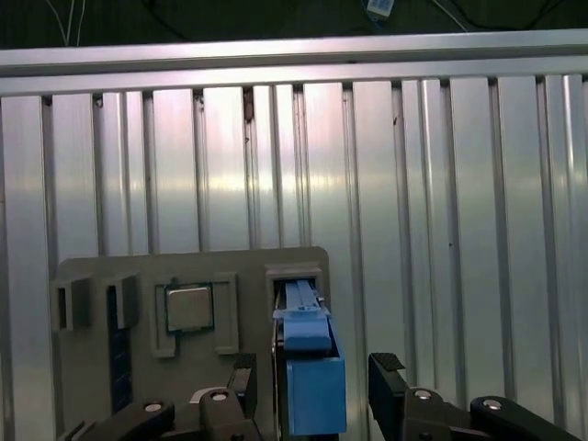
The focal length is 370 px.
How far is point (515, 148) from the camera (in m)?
0.297
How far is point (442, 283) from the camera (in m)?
0.294
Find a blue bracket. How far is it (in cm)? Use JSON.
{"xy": [315, 362], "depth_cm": 12.9}
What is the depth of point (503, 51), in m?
0.298
